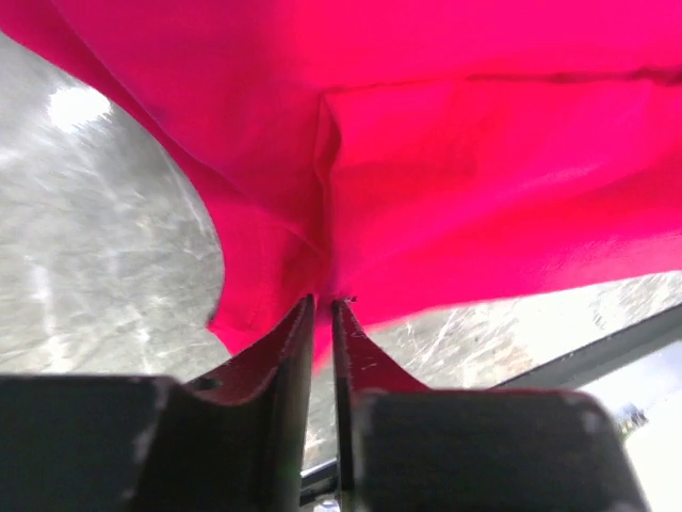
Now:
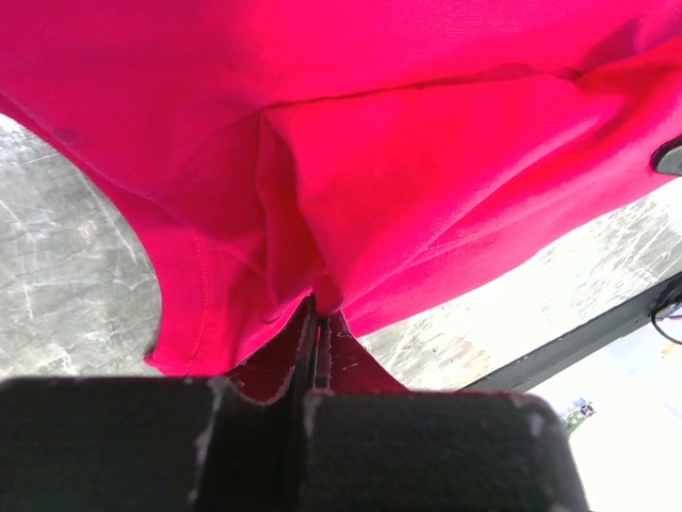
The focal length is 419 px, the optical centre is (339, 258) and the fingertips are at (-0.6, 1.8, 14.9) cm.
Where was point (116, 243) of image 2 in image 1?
[188, 215]
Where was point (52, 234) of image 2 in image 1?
[137, 205]
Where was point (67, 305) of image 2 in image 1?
[144, 271]
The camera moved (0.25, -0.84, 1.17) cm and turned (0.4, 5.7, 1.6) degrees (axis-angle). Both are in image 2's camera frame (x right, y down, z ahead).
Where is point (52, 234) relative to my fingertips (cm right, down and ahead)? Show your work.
Same point in image 1: (137, 205)
Lens distortion: small
With the camera's turn undone = (137, 205) rotated by (-0.4, -5.7, -1.6) degrees = (82, 212)
Shift in x = 82 - 52 = 30 px
Pixels from centre = 82 - 339 = -257 px
Depth = (focal length × move right - pixels from centre × move ahead) / shift = (419 × 0.25 - (-257) × 1.17) / 30 = (104.75 - (-300.69)) / 30 = 405.44 / 30 = 13.5 cm
Right of the camera ≈ -9.4 cm
Down from the camera ≈ -0.8 cm
Offset = (right, down, depth) - fingertips = (-9.4, -0.8, 13.5) - (-0.6, 1.8, 14.9) = (-8.8, -2.6, -1.4) cm
Is that point where the fingertips would close? no
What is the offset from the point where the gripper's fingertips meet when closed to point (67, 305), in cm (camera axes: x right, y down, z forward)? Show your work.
Same point in image 1: (144, 271)
Lens distortion: small, but the point shifts too little to triangulate reliably
Depth by eye ≈ 15.2 cm
Right of the camera = (x - centre x) × depth / focal length = (67 - 339) × 15.2 / 419 = -9.9 cm
Down from the camera = (y - centre y) × depth / focal length = (305 - 258) × 15.2 / 419 = 1.7 cm
Offset = (right, down, depth) - fingertips = (-9.9, 1.7, 15.2) - (-0.6, 1.8, 14.9) = (-9.3, -0.1, 0.3) cm
Is that point where the fingertips would close? no
